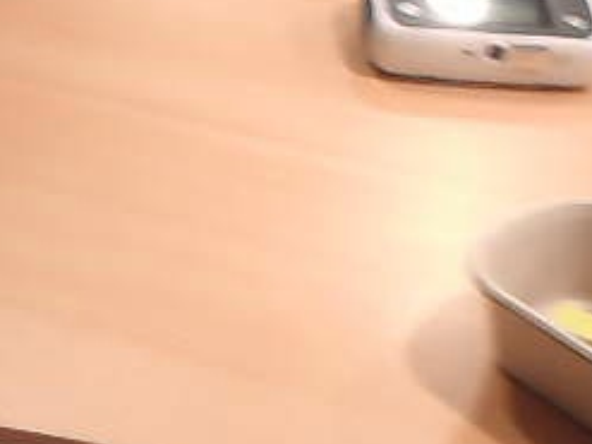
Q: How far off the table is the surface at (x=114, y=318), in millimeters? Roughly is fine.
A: 0
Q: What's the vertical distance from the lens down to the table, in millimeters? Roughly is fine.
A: 295
